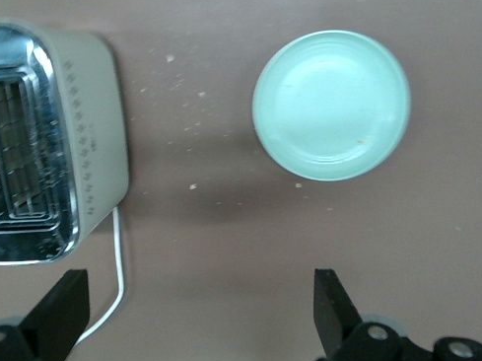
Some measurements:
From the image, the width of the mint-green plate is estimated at 20.3 centimeters.
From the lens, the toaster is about 35.9 centimeters away.
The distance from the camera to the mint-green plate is 51.6 centimeters.
